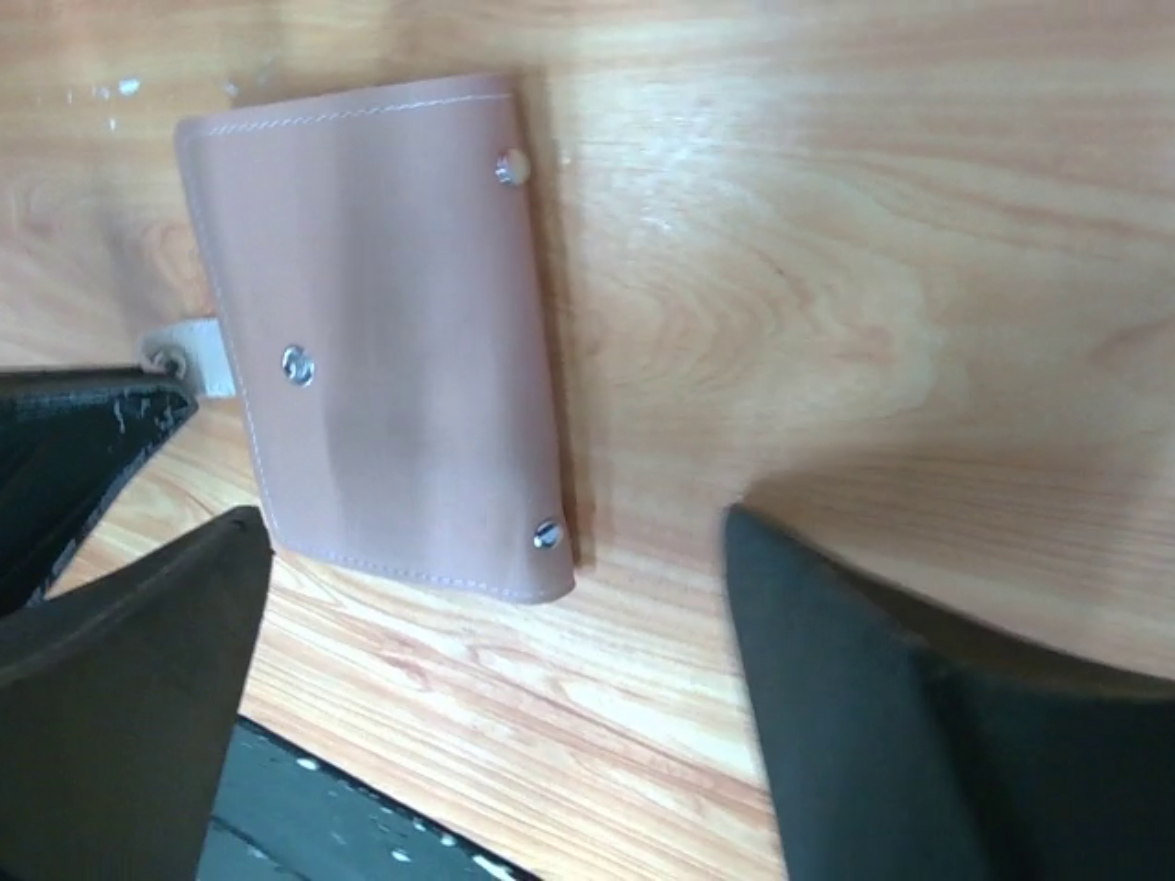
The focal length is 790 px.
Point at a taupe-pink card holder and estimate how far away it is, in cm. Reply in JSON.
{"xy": [357, 188], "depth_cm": 15.2}
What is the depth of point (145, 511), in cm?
27.2
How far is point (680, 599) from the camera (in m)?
0.165
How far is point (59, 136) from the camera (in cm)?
22.1
